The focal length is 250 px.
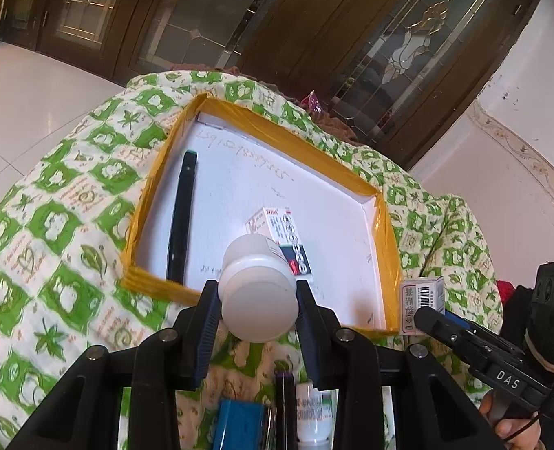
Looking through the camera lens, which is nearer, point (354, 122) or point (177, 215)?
point (177, 215)

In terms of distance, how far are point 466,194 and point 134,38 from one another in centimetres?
180.5

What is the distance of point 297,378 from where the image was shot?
0.654ft

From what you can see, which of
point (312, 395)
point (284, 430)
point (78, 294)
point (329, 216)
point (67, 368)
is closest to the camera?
point (67, 368)

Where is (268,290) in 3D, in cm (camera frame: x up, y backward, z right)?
(-2.6, -9.7, -0.3)

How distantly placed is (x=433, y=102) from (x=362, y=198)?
98.2cm

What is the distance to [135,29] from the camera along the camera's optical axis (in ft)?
2.713

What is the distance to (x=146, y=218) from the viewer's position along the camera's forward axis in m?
0.173

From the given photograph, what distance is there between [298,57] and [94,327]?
1.144 metres

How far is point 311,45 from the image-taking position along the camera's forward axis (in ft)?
2.860

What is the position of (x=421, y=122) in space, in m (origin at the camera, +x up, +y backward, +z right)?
(0.498, -1.015, 0.724)

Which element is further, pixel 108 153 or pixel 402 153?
pixel 402 153

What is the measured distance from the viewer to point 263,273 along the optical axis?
0.316ft

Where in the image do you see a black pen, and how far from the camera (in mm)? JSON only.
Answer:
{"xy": [183, 216], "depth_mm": 203}

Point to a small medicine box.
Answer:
[283, 239]

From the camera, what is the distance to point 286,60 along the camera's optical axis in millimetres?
933

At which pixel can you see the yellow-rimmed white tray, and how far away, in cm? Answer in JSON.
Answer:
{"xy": [385, 241], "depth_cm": 35.5}

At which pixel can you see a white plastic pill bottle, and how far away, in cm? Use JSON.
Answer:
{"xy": [258, 290], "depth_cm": 9.6}

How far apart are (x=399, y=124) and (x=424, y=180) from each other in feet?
1.077

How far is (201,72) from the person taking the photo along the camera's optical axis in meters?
0.303

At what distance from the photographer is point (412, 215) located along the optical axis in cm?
41.1
